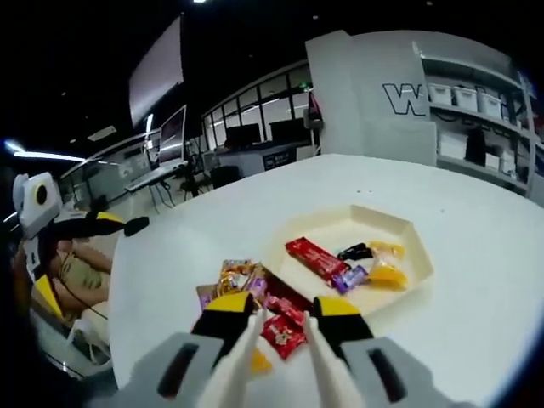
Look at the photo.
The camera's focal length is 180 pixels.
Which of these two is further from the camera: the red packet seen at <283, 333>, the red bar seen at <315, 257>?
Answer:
The red bar
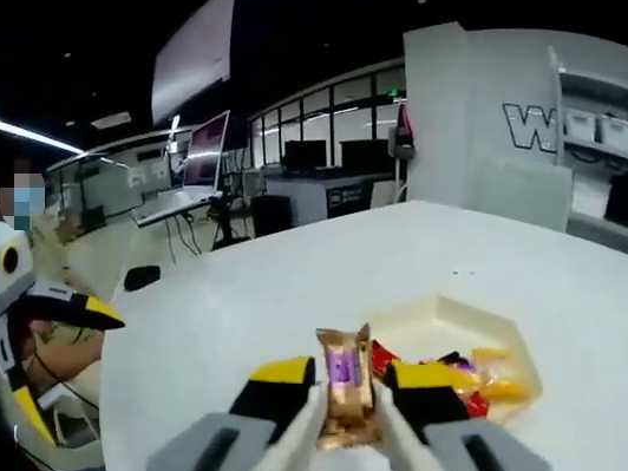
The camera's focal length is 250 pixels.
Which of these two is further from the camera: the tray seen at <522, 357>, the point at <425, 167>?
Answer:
The point at <425, 167>
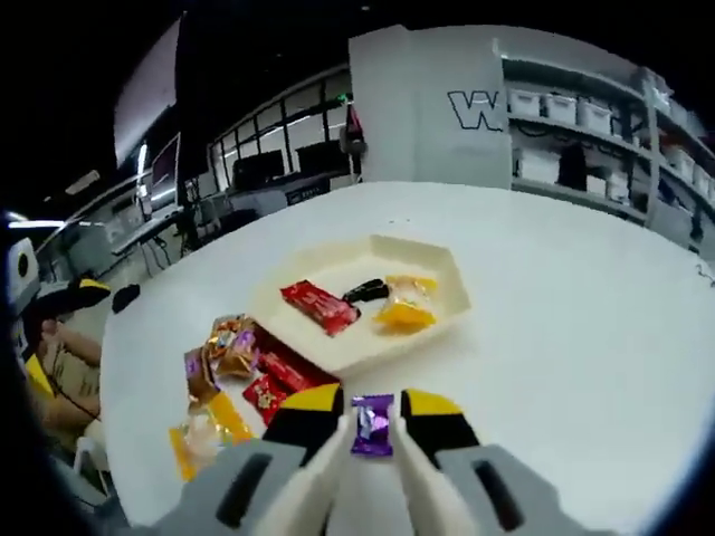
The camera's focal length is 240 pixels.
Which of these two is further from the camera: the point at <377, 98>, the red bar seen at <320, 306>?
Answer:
The point at <377, 98>
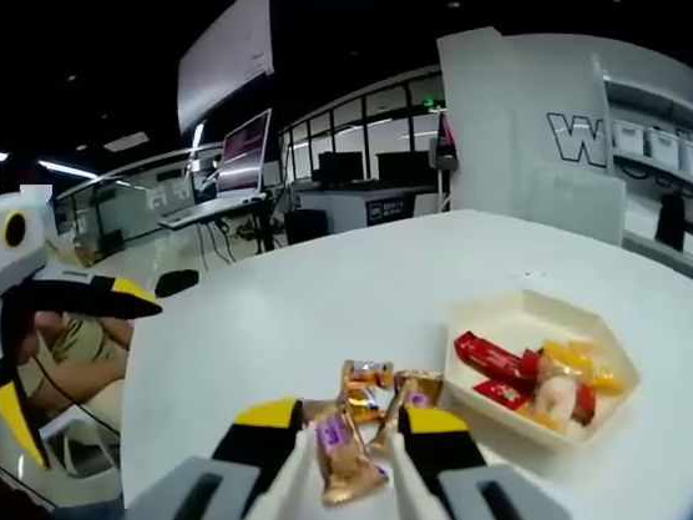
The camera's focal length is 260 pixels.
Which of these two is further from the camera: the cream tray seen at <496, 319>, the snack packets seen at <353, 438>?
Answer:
The cream tray
